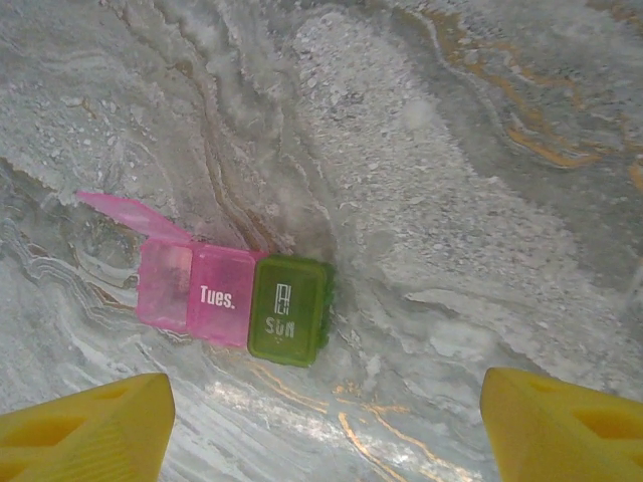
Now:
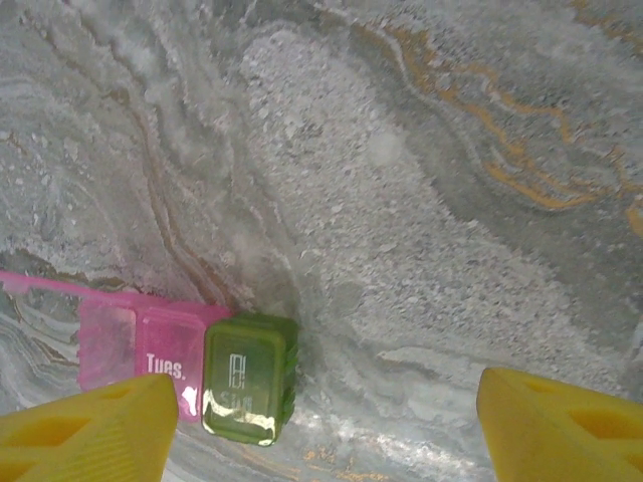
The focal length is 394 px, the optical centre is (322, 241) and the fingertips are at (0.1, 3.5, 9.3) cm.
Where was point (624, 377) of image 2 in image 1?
[624, 315]
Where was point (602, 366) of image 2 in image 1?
[605, 305]
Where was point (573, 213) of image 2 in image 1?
[582, 170]
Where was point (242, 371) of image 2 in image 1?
[287, 298]
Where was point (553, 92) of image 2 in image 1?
[566, 66]
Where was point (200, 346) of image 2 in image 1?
[249, 279]
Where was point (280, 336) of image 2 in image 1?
[321, 269]
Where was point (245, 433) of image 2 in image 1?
[286, 355]
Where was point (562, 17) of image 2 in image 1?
[576, 2]
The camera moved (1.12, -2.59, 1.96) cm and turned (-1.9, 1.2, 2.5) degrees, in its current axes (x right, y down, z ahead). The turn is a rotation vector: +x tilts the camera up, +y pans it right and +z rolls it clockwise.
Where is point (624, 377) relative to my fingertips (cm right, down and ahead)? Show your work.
Match in image 1: (624, 315)
Lens distortion: small
With the camera's turn undone = (624, 315) rotated by (1.9, -1.2, -2.5) degrees = (612, 288)
Parallax in y = 288 - 377 = -89 px
Pixels from centre = 288 - 241 = 47 px
Depth = (focal length * move down - pixels from centre * move ahead) / parallax = (394 * (-2.59) - 47 * 1.96) / (-89) = (-1020.46 - 92.12) / (-89) = -1112.58 / (-89) = 12.5 cm
Right of the camera = (x - centre x) * depth / focal length = (624 - 322) * 12.5 / 394 = 9.6 cm
Down from the camera = (y - centre y) * depth / focal length = (377 - 241) * 12.5 / 394 = 4.3 cm
From the fingertips = (right, down, depth) - fingertips = (9.6, 4.3, 12.5) - (0.1, 3.5, 9.3) = (9.5, 0.8, 3.2) cm
Between the fingers? no
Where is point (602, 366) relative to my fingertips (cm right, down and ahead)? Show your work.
Match in image 1: (605, 305)
Lens distortion: small
With the camera's turn undone = (605, 305) rotated by (1.9, -1.2, -2.5) degrees = (594, 279)
Parallax in y = 279 - 366 = -87 px
Pixels from centre = 279 - 241 = 38 px
Depth = (focal length * move down - pixels from centre * move ahead) / parallax = (394 * (-2.59) - 38 * 1.96) / (-87) = (-1020.46 - 74.48) / (-87) = -1094.94 / (-87) = 12.6 cm
Right of the camera = (x - centre x) * depth / focal length = (602 - 322) * 12.6 / 394 = 9.0 cm
Down from the camera = (y - centre y) * depth / focal length = (366 - 241) * 12.6 / 394 = 4.0 cm
From the fingertips = (right, down, depth) - fingertips = (9.0, 4.0, 12.6) - (0.1, 3.5, 9.3) = (8.9, 0.5, 3.3) cm
Between the fingers? no
